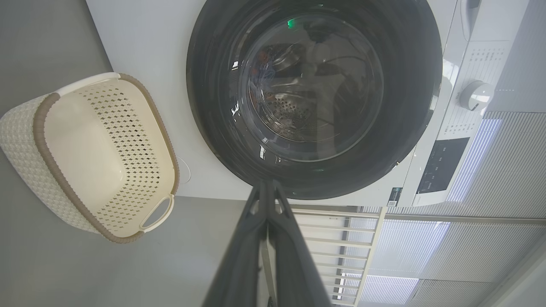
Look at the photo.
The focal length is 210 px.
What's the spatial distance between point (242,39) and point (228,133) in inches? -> 7
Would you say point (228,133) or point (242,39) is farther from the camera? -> point (228,133)
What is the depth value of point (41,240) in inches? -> 13
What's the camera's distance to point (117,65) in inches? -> 17
